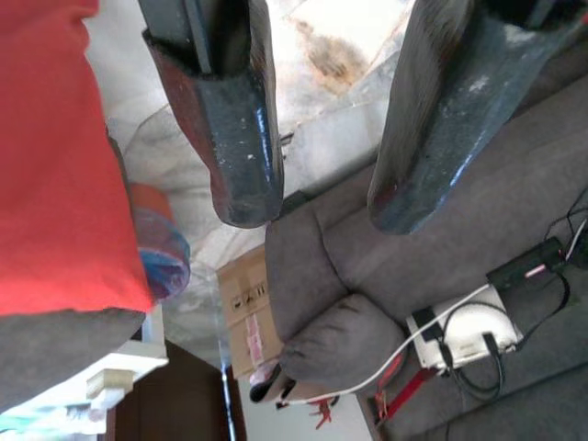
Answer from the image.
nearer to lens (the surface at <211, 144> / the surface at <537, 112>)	The surface at <211, 144>
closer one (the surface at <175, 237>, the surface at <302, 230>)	The surface at <175, 237>
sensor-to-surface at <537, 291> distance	108.9 cm
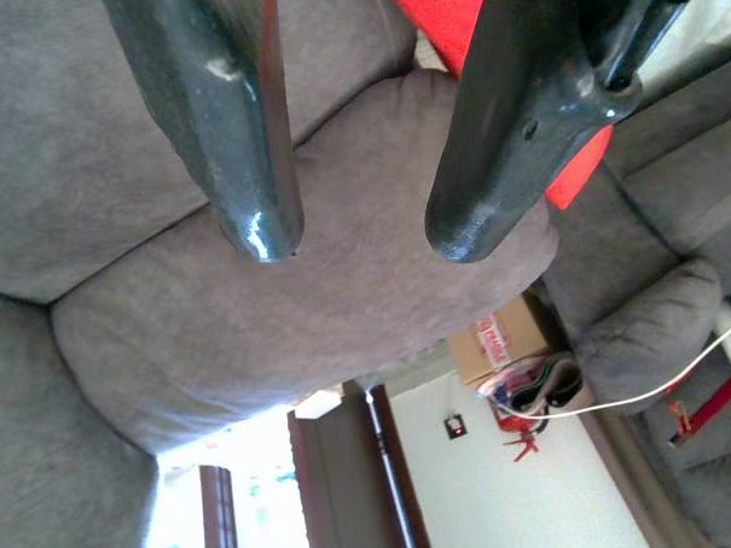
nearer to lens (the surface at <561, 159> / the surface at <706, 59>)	The surface at <561, 159>
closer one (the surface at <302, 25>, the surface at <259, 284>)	The surface at <302, 25>
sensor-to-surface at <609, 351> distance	88.5 cm
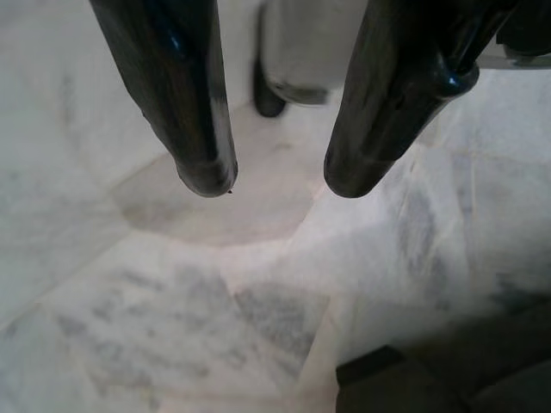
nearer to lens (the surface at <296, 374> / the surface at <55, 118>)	The surface at <55, 118>
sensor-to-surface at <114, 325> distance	64.7 cm
